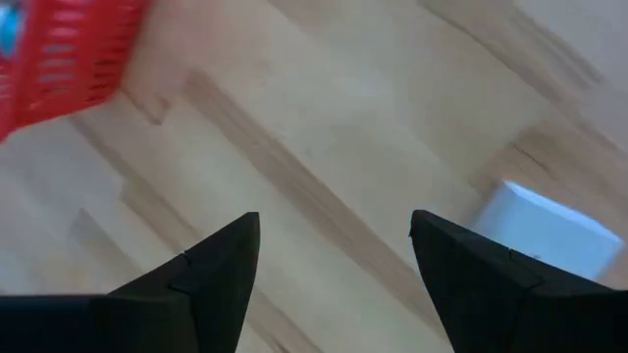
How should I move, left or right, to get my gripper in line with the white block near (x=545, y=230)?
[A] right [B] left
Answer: A
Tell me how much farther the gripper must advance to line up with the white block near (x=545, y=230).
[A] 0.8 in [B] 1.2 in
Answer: A
